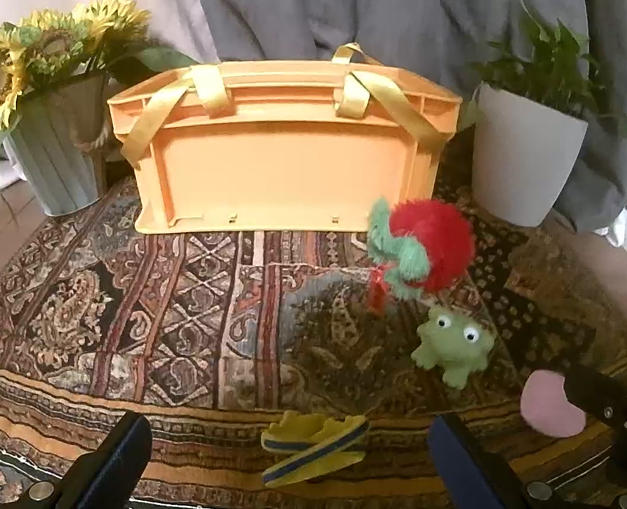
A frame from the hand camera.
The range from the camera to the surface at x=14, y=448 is 14.7 centimeters.
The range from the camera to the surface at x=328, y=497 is 15.3 centimeters.
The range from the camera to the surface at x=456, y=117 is 27.1 centimeters.
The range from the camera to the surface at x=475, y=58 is 45.0 centimeters.
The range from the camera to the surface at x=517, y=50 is 40.4 centimeters.
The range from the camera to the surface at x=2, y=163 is 49.5 centimeters.
